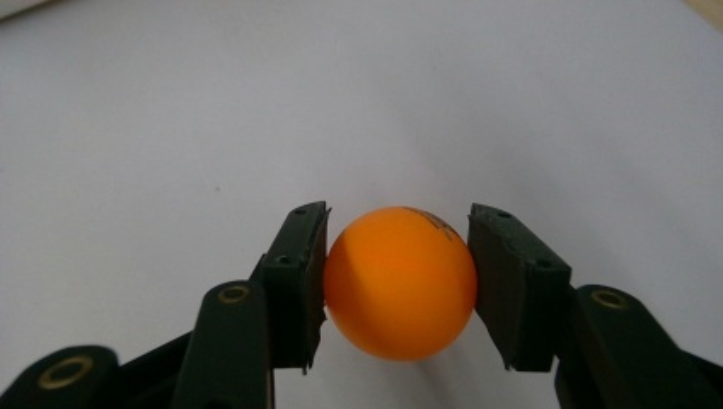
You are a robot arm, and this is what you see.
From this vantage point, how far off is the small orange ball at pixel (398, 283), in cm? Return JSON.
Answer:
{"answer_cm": 7.5}
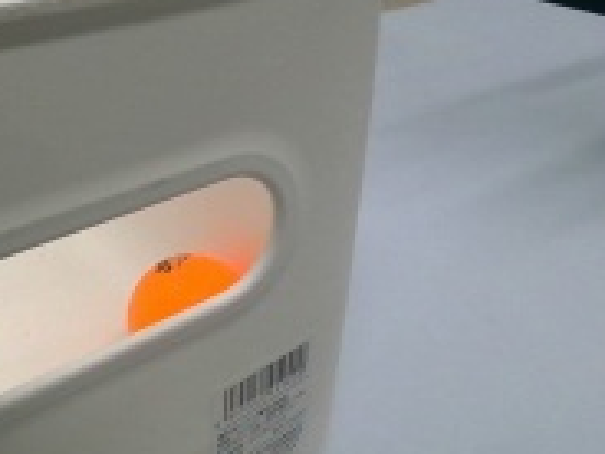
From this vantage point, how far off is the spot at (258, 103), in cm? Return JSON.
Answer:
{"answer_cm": 13.0}
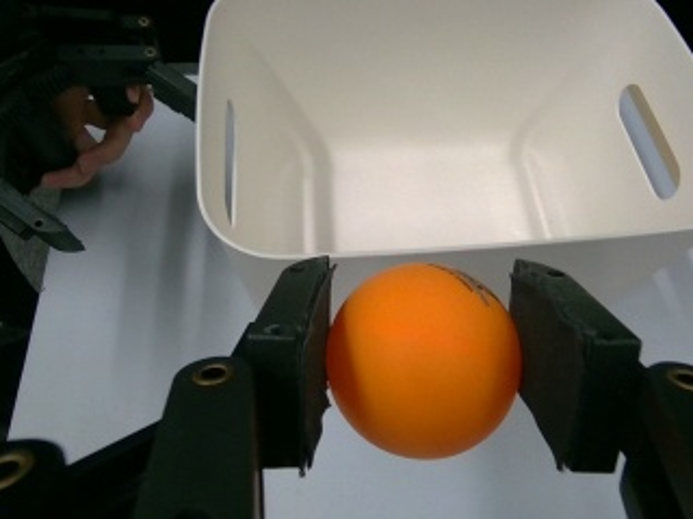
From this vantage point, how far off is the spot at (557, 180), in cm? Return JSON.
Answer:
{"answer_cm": 36.9}
